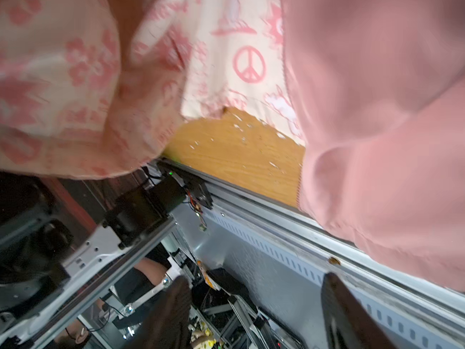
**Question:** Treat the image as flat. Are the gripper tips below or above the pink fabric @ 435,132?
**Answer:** In the image, the gripper tips are below the pink fabric @ 435,132.

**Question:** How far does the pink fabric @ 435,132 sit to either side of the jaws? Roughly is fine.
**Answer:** Roughly 0.10 metres right.

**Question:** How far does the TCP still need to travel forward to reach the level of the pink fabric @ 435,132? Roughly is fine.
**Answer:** 0.06 metres along the approach axis.

